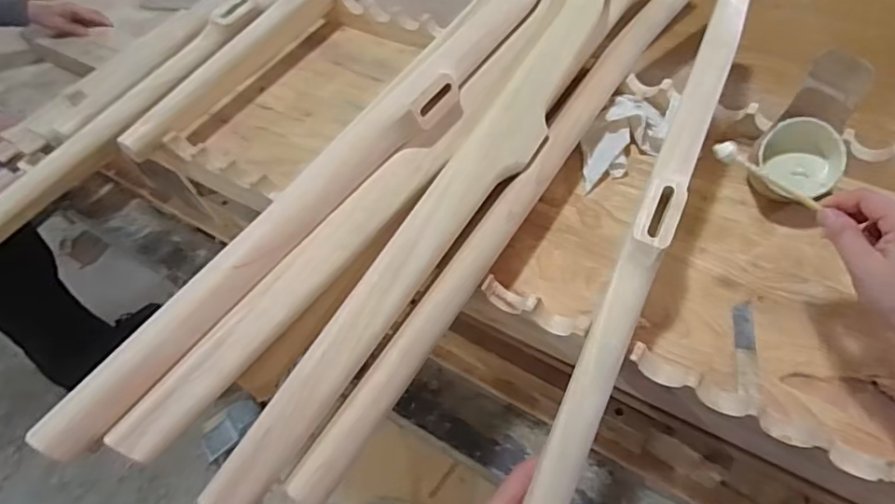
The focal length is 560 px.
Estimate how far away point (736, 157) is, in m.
0.44
